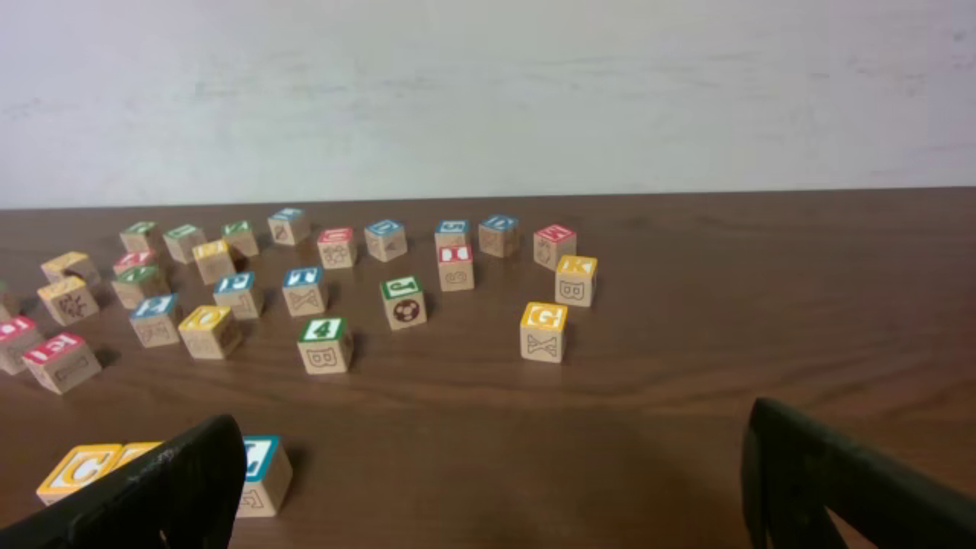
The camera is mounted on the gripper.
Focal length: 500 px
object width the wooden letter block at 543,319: 3.0 centimetres
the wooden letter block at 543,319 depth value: 34.7 centimetres
